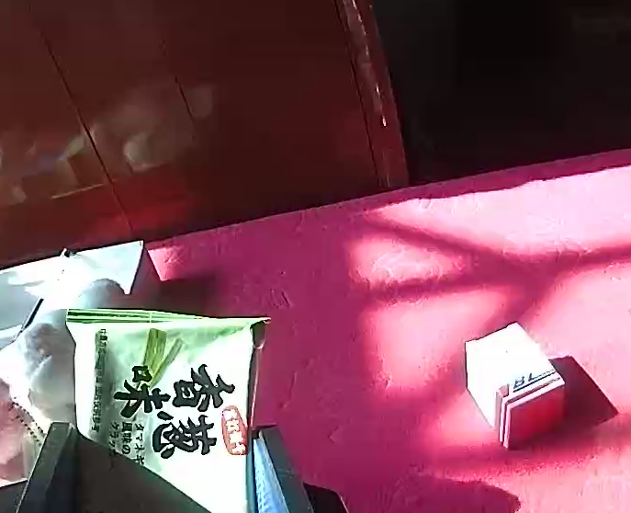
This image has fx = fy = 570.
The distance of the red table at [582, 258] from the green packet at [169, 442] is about thirteen inches.
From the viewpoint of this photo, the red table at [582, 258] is fifteen inches away.
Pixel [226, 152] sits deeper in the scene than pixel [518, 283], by five inches.
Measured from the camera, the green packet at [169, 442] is four inches away.
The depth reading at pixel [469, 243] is sixteen inches.
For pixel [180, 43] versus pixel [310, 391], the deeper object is pixel [180, 43].
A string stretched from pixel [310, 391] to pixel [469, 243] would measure seven inches.
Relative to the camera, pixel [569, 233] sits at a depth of sixteen inches.
